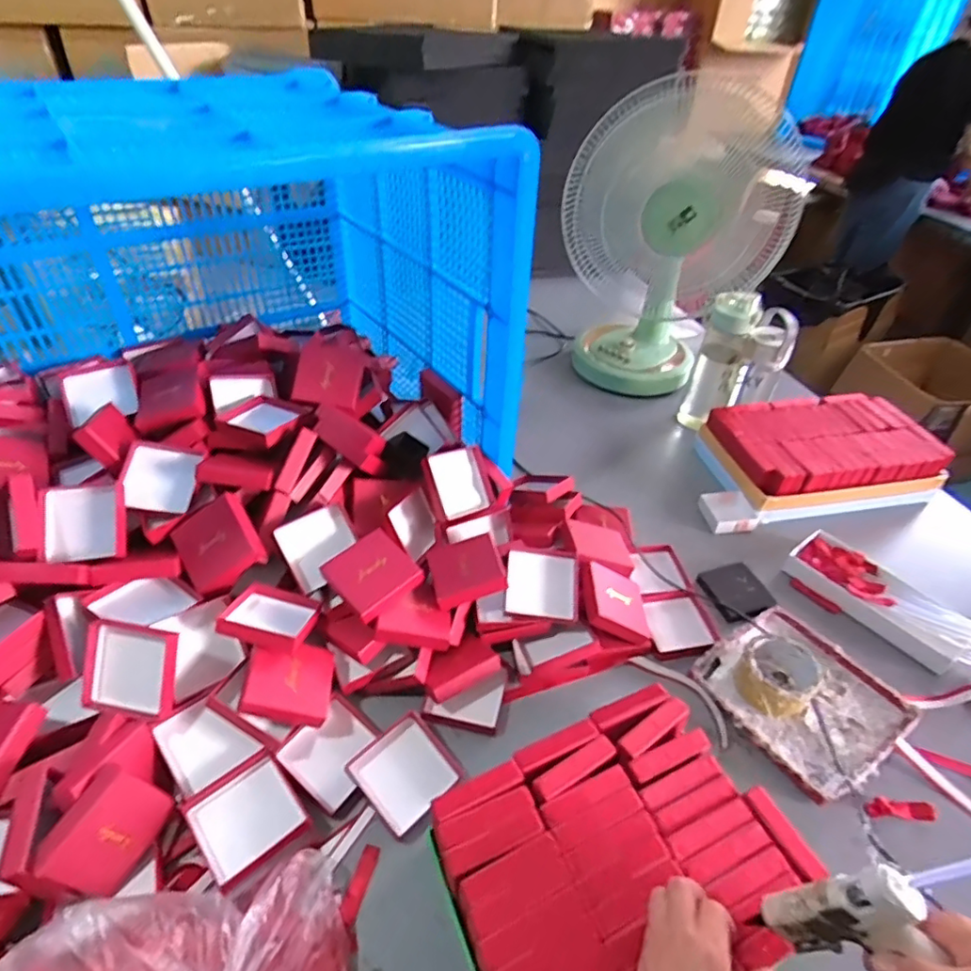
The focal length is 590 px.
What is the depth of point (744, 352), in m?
1.054
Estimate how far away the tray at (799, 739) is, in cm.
72.5
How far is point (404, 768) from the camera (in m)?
0.630
